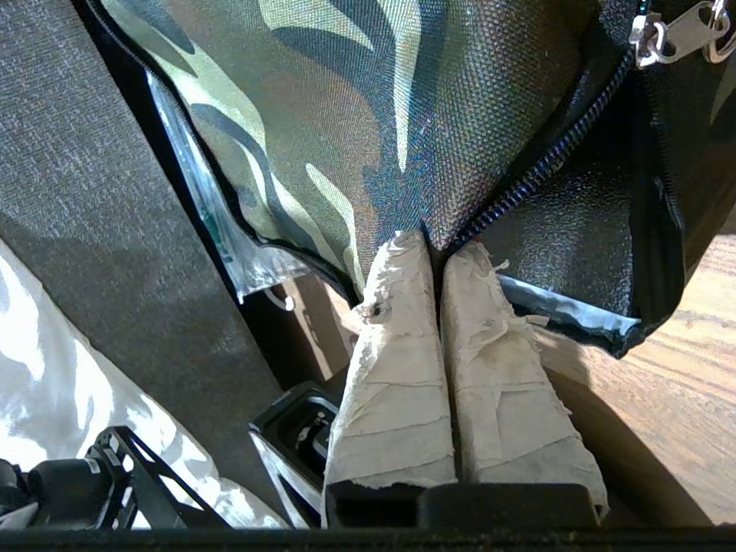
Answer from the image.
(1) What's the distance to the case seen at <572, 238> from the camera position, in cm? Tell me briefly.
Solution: The case seen at <572, 238> is at a depth of 20.4cm.
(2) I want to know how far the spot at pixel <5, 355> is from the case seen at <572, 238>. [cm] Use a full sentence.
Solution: In the real scene, the spot at pixel <5, 355> and the case seen at <572, 238> are separated by 71.8cm, point to point.
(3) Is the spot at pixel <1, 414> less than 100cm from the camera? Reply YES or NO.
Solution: YES.
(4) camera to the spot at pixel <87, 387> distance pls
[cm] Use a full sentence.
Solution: The spot at pixel <87, 387> has a depth from the camera of 73.2cm.
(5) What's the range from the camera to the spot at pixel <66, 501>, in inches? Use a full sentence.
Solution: From where the picture was taken, the spot at pixel <66, 501> is about 23.6in away.
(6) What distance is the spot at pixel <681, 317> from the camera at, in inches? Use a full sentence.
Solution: The range from the camera to the spot at pixel <681, 317> is 14.0in.
